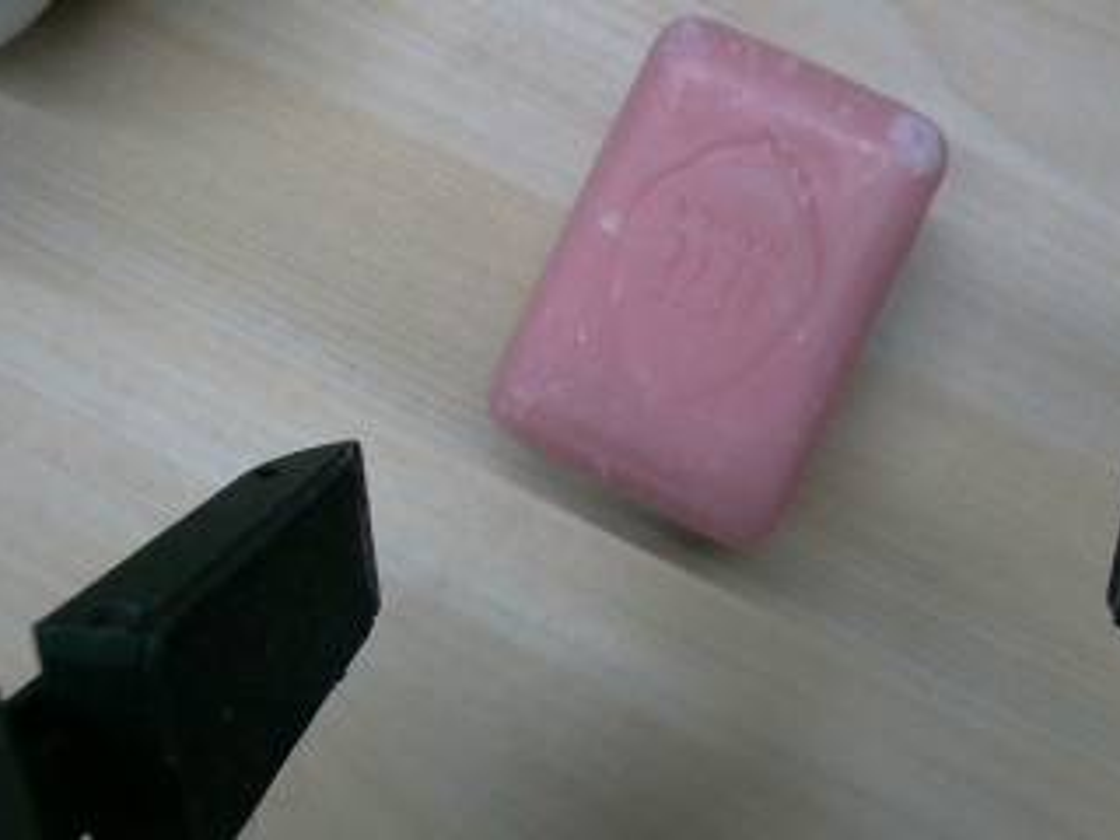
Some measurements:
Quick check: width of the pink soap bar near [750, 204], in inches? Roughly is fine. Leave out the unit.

2

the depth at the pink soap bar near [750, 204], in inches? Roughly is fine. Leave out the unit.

5

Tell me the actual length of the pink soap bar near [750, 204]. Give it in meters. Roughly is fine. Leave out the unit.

0.07

